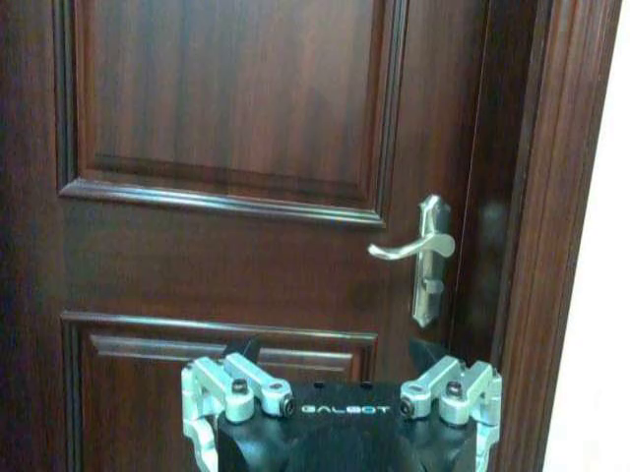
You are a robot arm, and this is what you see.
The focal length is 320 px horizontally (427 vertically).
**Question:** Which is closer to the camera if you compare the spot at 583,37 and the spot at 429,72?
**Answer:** spot at 583,37

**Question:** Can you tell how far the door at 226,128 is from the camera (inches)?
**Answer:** 14.7

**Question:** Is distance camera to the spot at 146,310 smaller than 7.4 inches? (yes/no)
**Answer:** No

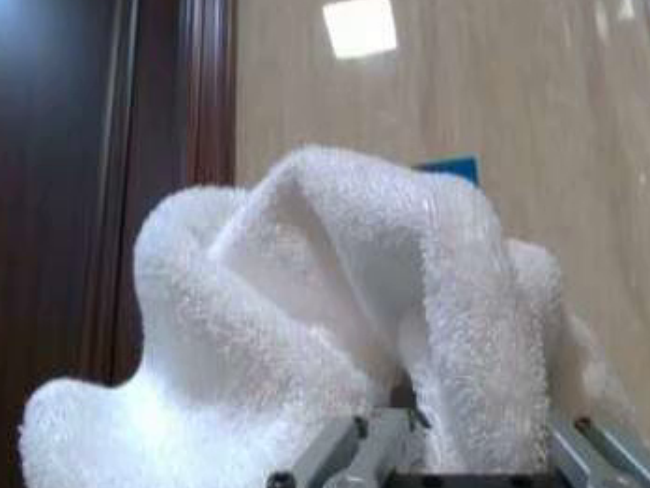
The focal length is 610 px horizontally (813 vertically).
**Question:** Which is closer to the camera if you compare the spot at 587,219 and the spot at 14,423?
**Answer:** spot at 587,219

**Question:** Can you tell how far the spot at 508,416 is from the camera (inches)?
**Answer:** 6.0

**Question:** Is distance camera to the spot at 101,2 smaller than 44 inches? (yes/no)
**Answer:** Yes

